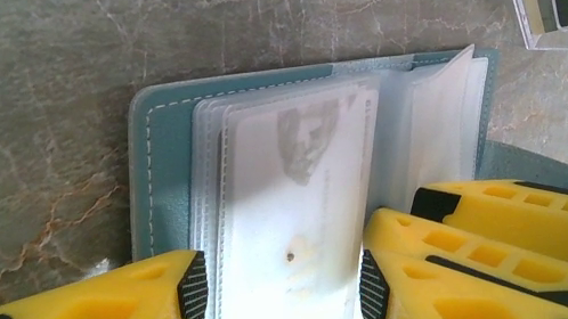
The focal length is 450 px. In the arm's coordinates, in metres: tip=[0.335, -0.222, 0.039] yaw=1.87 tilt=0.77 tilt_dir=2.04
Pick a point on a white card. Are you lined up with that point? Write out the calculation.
White card: at (300, 195)
Where the gripper would land if lowered straight down: (240, 240)
Error right in the picture ~ 0.020 m
Error up in the picture ~ 0.003 m
Picture right, in the arm's axes = (cos(yaw), sin(yaw)) = (cos(1.87), sin(1.87)) = (-0.295, 0.956)
Picture up, in the arm's axes = (-sin(yaw), cos(yaw)) = (-0.956, -0.295)
Move = error right * picture right + error up * picture up = 0.020 * (-0.295, 0.956) + 0.003 * (-0.956, -0.295) = (-0.009, 0.018) m
New position = tip + move = (0.335, -0.222) + (-0.009, 0.018) = (0.326, -0.204) m
Distance to move = sqrt((-0.009)**2 + 0.018**2) = 0.02012 m
Lined up (within 0.02 m)? 0.02012 >= 0.02, so no
